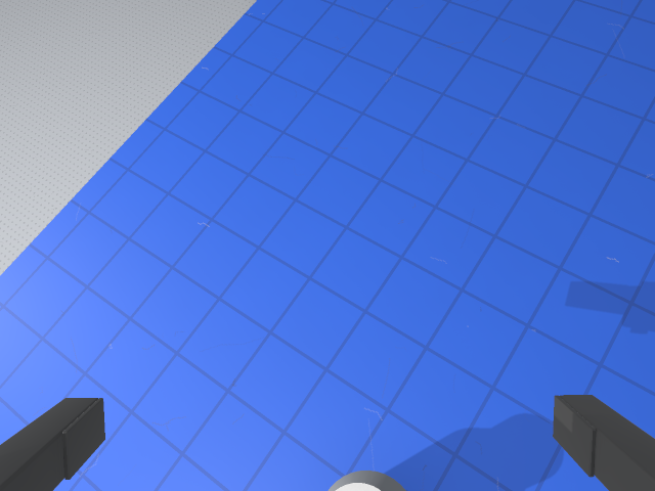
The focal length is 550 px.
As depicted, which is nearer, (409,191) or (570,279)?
(570,279)

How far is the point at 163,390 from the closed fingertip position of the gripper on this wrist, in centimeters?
29.1

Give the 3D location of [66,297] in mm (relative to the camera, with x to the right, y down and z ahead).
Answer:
(-201, 40, 422)

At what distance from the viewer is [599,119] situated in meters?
0.423

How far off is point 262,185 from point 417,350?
17.9cm

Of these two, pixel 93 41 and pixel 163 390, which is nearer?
pixel 163 390

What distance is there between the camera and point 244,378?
373mm

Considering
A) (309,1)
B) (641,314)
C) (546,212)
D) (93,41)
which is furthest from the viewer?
(93,41)

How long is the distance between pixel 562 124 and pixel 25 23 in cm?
172.1

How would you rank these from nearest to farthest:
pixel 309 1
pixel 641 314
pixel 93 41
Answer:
pixel 641 314 → pixel 309 1 → pixel 93 41

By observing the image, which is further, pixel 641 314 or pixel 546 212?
pixel 546 212

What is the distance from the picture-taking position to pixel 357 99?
18.33 inches

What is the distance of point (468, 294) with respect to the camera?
37.7 centimetres

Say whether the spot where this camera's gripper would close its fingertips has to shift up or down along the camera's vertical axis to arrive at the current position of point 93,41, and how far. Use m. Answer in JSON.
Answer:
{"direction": "up", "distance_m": 0.615}

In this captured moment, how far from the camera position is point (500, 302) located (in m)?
0.371

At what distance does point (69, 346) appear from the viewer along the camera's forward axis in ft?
1.322

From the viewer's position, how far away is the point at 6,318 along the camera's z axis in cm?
42.1

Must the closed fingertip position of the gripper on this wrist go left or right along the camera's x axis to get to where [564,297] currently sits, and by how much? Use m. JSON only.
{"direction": "right", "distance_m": 0.158}

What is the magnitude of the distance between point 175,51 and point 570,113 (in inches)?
50.87

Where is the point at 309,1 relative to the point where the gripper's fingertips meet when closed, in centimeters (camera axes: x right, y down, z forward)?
(-1.7, -27.0, 40.9)

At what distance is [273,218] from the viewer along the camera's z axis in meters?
0.426

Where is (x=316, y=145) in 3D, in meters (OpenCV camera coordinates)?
(-0.009, -0.082, 0.451)

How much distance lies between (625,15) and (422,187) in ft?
0.781

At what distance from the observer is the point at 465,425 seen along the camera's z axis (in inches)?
13.41

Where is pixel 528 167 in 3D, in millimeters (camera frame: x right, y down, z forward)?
(151, -59, 414)

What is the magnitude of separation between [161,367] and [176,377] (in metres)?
0.014

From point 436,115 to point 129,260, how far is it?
0.887ft
